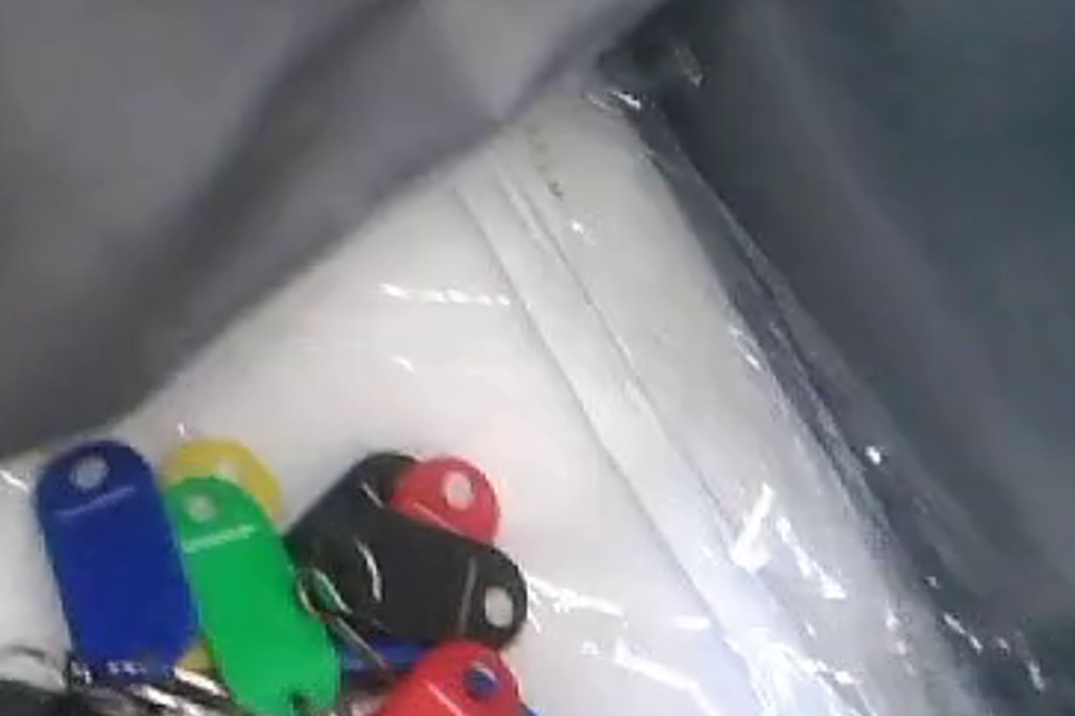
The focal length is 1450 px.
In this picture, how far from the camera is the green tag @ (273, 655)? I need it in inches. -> 10 inches
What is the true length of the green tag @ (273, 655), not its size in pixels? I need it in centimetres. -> 5 centimetres
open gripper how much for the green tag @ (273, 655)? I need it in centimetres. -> 2 centimetres
